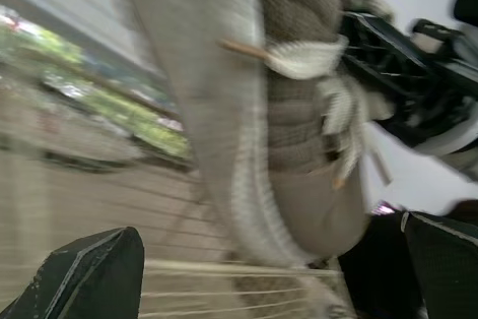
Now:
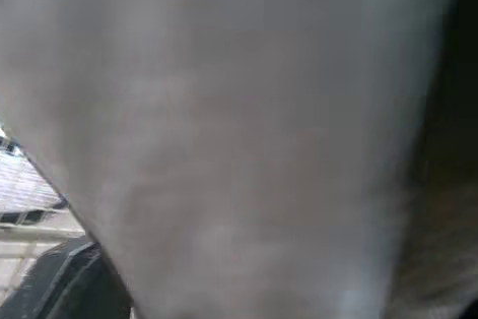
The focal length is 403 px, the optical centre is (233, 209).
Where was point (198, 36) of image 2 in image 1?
out of view
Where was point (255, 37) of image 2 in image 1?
out of view
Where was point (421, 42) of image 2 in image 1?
out of view
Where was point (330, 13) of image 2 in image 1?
out of view
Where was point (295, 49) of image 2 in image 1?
out of view
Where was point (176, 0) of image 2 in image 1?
out of view
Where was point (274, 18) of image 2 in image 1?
out of view
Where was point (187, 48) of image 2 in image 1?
out of view
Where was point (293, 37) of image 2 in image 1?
out of view
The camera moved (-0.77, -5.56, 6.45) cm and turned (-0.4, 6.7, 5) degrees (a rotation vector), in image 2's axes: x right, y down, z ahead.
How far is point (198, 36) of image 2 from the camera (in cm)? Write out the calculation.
Match in image 1: out of view, so can't triangulate
Depth: about 5.0 cm
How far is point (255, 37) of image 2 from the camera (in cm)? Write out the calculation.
Match in image 1: out of view, so can't triangulate
Depth: about 4.8 cm
